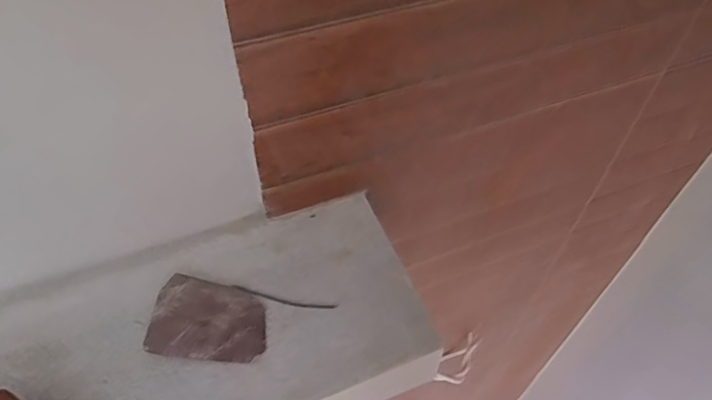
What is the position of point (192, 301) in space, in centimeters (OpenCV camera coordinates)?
(-14.8, 9.2, 47.3)

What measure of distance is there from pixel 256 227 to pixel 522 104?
31.5cm

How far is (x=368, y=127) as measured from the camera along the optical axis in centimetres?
49.7

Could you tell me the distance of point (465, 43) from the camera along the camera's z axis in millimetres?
468

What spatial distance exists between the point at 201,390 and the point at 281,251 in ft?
0.481

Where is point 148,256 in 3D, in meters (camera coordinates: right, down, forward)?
(-0.204, 0.056, 0.518)

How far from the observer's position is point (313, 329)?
47.0 cm

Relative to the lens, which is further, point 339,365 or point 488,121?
point 488,121

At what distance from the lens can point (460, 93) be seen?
51.7 centimetres

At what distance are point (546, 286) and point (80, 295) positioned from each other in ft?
3.659

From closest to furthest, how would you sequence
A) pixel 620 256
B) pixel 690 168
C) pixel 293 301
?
1. pixel 293 301
2. pixel 690 168
3. pixel 620 256

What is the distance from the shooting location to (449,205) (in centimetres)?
67.2

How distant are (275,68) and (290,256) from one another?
0.194 metres

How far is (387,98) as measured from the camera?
47.3cm

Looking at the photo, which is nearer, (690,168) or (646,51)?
(646,51)

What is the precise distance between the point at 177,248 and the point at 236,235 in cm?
5.9

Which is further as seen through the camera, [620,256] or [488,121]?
[620,256]

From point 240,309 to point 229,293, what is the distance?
0.019 meters

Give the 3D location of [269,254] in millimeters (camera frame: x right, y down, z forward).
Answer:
(-85, 53, 518)

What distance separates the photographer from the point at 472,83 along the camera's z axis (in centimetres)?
51.4

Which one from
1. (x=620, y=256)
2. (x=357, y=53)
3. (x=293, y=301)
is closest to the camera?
(x=357, y=53)

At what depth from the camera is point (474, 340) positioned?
1.050 m

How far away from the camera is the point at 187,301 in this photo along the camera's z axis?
0.472 meters
